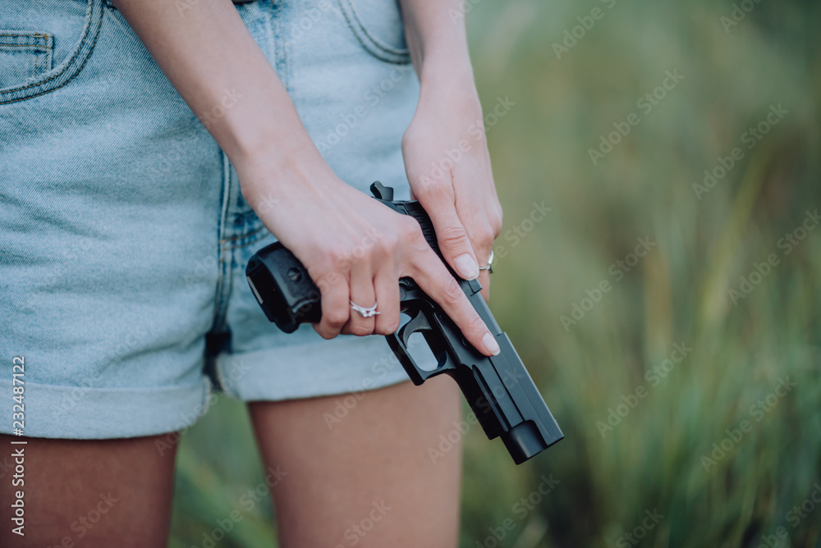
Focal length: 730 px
Question: longest dimension the black pistol at <442, 336>
Measure in mm. Leave out the unit.
Answer: 205

